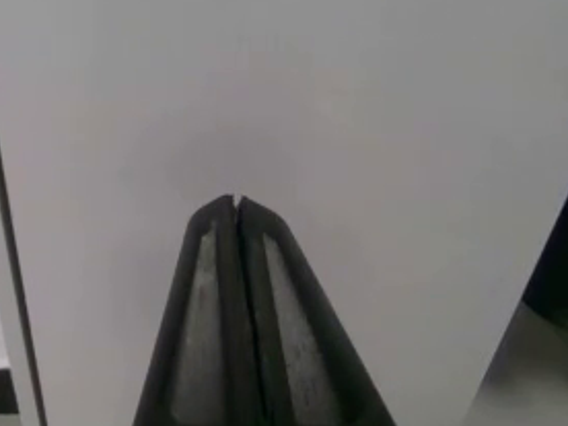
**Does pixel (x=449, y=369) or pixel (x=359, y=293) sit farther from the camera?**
pixel (x=449, y=369)

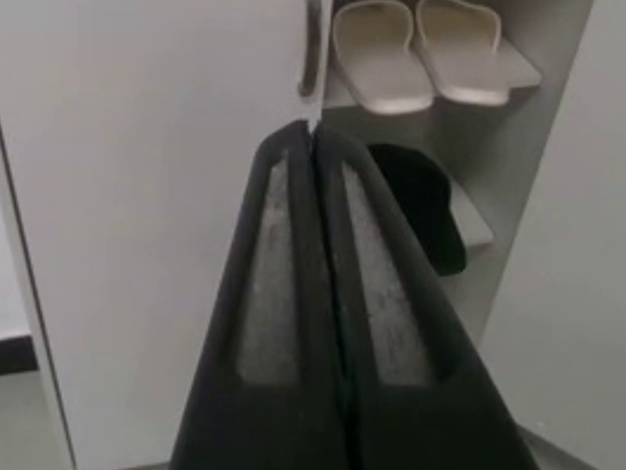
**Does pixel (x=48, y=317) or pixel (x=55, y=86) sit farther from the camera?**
pixel (x=48, y=317)

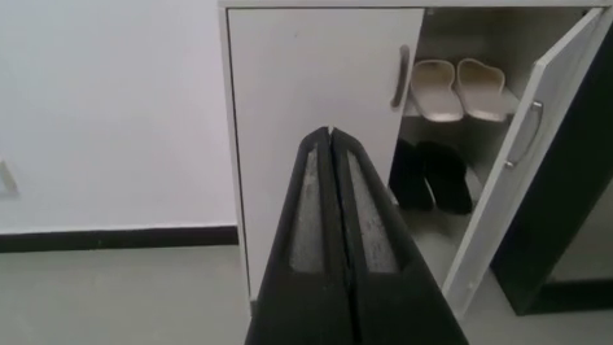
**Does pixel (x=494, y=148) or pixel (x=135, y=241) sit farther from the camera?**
pixel (x=135, y=241)

